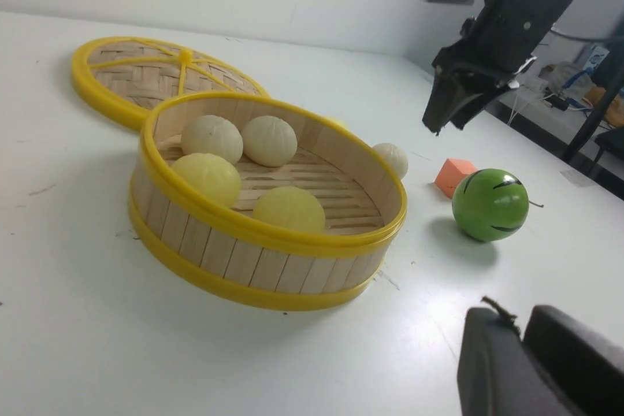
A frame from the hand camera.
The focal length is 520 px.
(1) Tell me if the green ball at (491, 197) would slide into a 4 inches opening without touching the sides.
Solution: yes
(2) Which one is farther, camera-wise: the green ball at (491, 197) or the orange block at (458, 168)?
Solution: The more distant is the orange block.
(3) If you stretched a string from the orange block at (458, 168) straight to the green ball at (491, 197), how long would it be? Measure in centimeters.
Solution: Looks like 10.2 centimeters.
